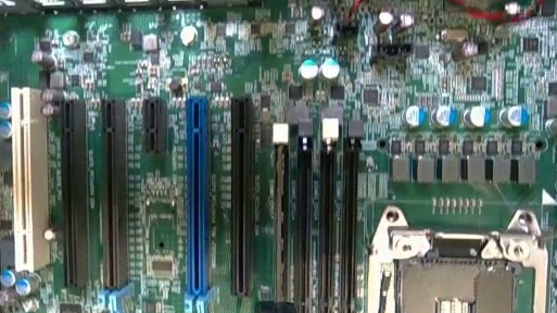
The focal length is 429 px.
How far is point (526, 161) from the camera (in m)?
0.18
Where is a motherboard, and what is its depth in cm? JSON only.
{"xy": [222, 104], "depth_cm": 20.0}
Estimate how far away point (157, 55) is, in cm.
20.3
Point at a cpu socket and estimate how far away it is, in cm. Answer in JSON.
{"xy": [453, 300], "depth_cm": 19.1}
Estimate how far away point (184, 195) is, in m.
0.20
